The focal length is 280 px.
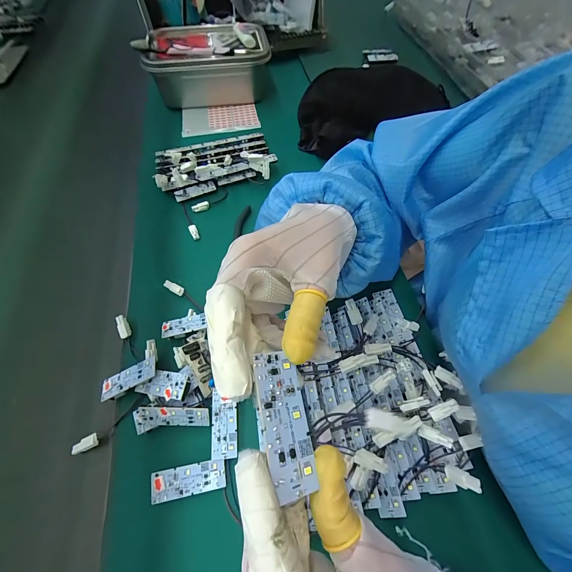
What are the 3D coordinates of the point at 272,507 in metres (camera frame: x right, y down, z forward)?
(-0.005, 0.086, 0.110)

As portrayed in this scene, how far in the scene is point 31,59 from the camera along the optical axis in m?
0.69

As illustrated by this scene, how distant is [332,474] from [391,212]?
0.946ft

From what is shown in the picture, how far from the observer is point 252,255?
0.16 m

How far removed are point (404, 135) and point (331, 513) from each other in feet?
1.15

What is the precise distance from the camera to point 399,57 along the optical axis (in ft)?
2.11

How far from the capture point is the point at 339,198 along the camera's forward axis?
209 mm

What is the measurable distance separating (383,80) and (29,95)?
2.453 feet

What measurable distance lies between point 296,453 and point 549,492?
0.16 m

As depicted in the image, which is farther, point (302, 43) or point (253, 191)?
point (302, 43)

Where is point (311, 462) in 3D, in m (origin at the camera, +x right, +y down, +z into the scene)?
(0.012, 0.082, 0.132)

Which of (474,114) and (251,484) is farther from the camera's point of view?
(474,114)

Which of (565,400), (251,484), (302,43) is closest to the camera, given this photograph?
(251,484)

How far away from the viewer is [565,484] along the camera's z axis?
161mm

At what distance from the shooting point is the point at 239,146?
513 mm

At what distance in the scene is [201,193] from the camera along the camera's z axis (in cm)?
46.1

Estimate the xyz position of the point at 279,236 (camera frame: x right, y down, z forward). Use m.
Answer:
(-0.004, -0.030, 0.171)

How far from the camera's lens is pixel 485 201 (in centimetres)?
25.8

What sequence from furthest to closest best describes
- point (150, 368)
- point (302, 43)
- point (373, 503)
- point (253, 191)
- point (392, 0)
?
1. point (392, 0)
2. point (302, 43)
3. point (253, 191)
4. point (150, 368)
5. point (373, 503)

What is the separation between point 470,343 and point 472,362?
0.044 feet

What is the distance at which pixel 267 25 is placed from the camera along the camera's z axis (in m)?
0.67

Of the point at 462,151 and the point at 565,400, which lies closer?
the point at 565,400

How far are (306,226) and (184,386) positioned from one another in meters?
0.20
